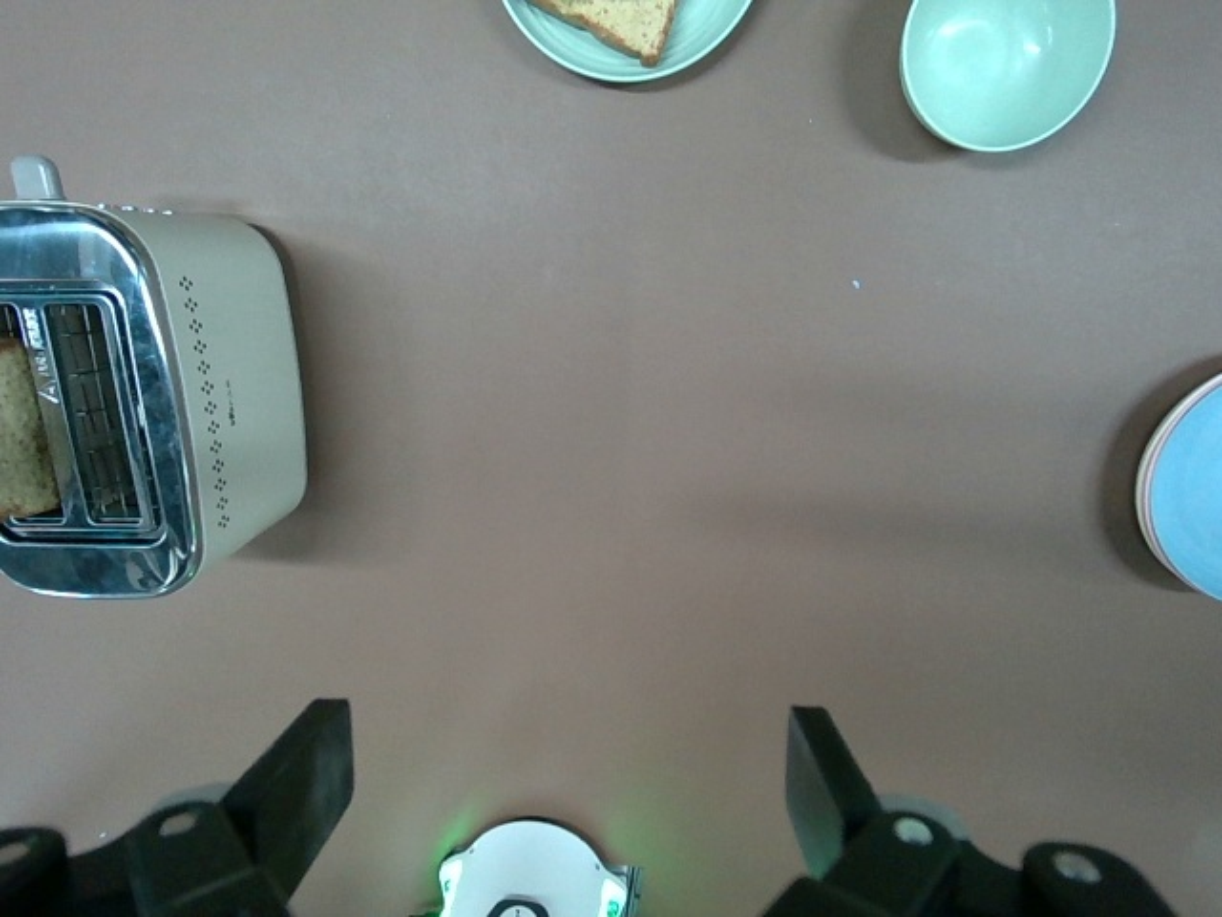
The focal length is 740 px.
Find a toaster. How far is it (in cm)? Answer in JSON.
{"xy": [149, 319], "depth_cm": 44.3}
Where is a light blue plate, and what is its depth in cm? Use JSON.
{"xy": [617, 65], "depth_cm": 53.9}
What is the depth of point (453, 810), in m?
0.73
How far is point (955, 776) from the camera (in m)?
0.69
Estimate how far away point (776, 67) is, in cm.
54.0
